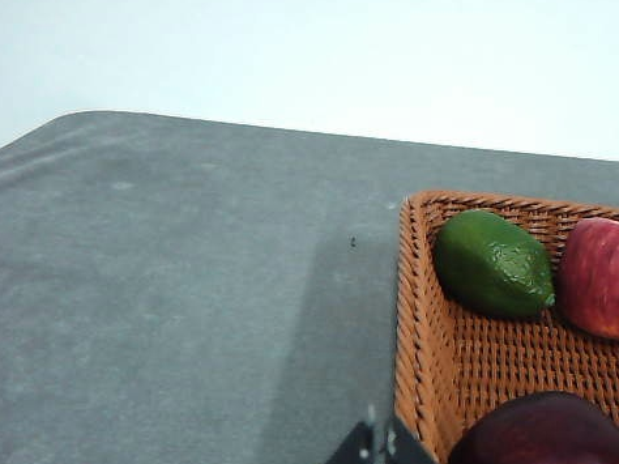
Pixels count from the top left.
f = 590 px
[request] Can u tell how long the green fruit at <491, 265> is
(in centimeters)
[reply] approximately 8.1 centimeters
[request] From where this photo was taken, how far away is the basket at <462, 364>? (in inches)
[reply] approximately 13.1 inches
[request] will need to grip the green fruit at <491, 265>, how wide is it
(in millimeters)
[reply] approximately 57 millimeters
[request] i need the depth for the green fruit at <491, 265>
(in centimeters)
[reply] approximately 35.0 centimeters
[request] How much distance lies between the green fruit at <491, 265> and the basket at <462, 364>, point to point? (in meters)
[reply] approximately 0.062 meters
